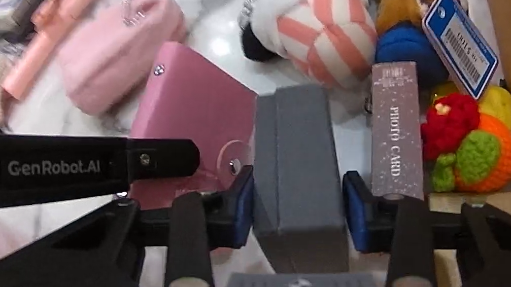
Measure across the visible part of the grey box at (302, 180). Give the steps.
Physical size ≈ 2.8 cm
Edges: (255, 185), (339, 177)
Apparent size = √((339 − 255)² + (185 − 177)²) = 84 px
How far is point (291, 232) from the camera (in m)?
0.11
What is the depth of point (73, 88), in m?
0.28
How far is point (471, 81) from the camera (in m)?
0.20
